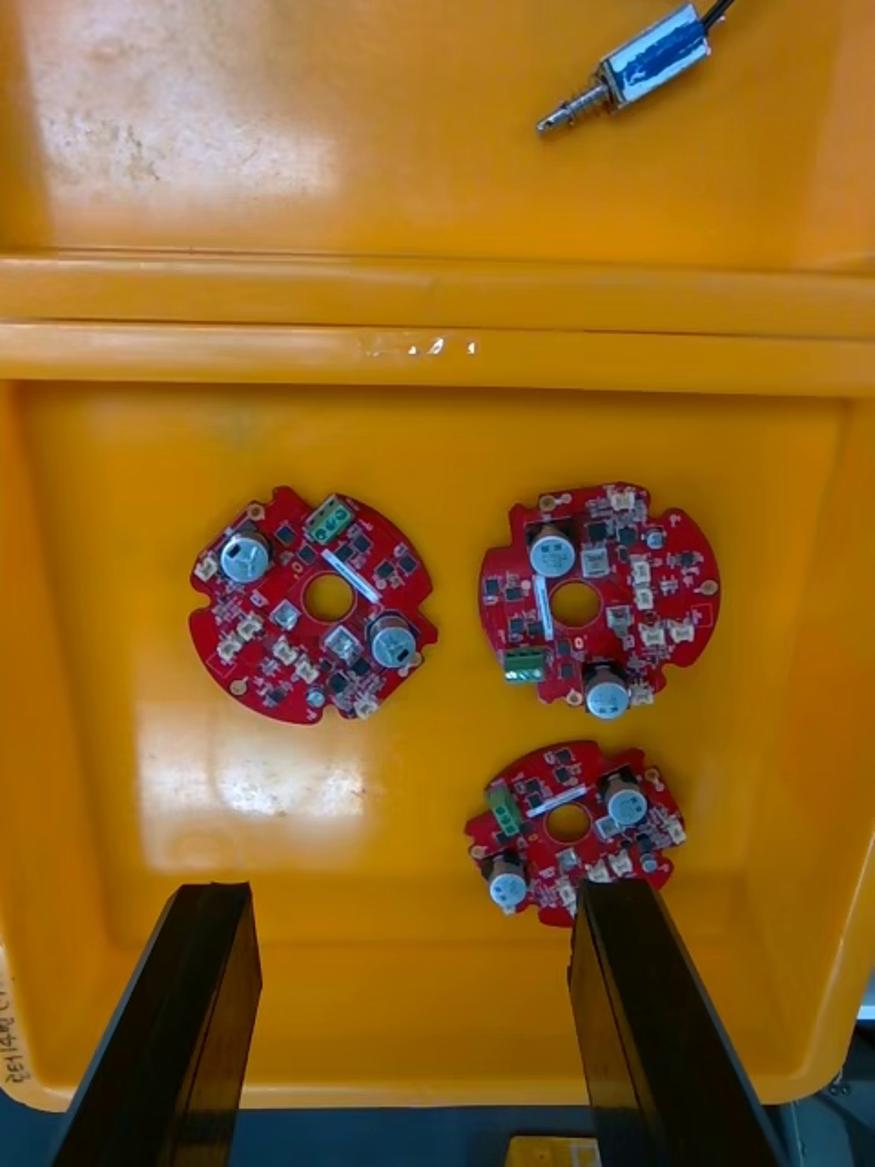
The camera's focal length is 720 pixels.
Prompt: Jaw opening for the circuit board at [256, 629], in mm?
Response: About 91 millimeters

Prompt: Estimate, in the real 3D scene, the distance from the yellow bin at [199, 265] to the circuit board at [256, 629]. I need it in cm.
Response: About 13.3 centimeters

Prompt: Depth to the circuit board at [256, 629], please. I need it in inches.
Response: About 10.6 inches

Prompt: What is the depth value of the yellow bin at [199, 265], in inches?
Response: About 7.1 inches

